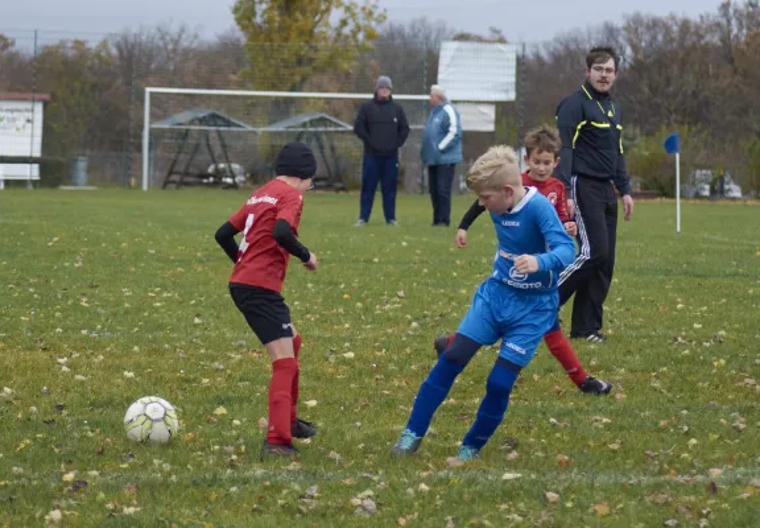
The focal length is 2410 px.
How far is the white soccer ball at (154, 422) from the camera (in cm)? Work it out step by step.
Opposite edges: (123, 420), (179, 420)
Actual size ≈ 28.0 cm
Apparent size = 179 − 123 = 56 px
Depth = focal length × actual size / apparent size = 2410 × 28.0 / 56 = 1205.0 cm
